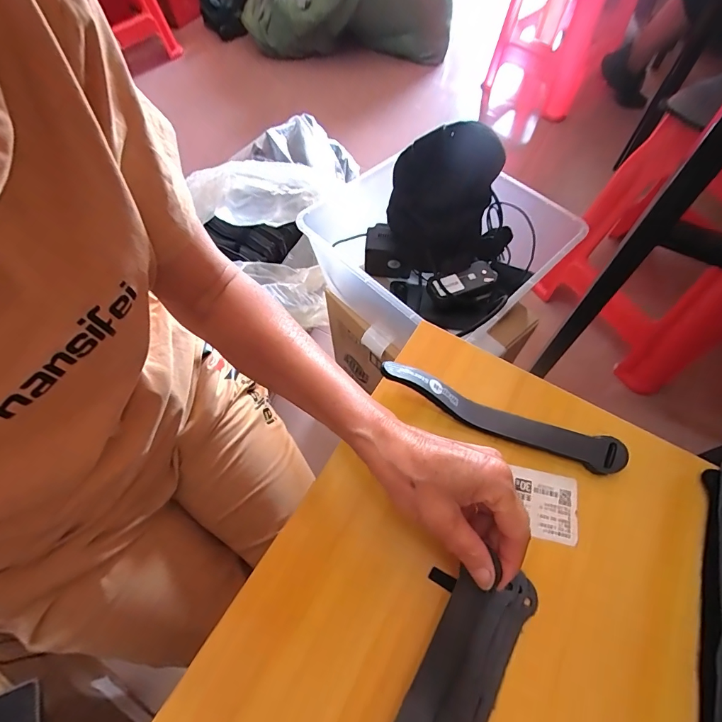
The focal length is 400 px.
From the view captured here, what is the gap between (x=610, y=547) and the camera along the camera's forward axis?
277mm

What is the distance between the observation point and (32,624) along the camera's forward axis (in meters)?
0.370

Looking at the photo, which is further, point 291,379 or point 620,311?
point 620,311

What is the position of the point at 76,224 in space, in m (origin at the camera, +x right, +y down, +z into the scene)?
(-0.140, -0.068, 0.205)

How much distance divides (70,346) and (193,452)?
8.53 inches

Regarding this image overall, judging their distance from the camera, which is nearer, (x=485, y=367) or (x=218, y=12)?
(x=485, y=367)

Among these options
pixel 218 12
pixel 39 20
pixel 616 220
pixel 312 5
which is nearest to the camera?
pixel 39 20

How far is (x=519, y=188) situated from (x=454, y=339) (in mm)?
348

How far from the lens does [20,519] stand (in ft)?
0.984

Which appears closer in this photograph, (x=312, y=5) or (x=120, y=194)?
(x=120, y=194)

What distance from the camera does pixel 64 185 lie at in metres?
0.191

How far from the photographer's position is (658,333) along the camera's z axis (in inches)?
32.19

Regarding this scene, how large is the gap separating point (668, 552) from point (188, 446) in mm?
430

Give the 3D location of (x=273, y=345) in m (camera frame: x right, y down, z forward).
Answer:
(-0.065, -0.012, 0.305)

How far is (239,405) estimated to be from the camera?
17.94 inches

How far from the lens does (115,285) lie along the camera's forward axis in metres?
0.240

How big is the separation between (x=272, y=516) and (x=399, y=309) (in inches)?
10.59

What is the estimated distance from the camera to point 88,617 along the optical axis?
0.386 m

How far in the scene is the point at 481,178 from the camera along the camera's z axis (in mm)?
592

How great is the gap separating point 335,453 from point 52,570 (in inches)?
10.19

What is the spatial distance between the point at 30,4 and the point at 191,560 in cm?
44.9

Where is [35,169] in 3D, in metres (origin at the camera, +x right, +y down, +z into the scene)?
(-0.141, -0.083, 0.180)

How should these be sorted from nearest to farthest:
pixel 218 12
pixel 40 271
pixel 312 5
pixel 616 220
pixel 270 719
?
pixel 40 271 → pixel 270 719 → pixel 616 220 → pixel 312 5 → pixel 218 12
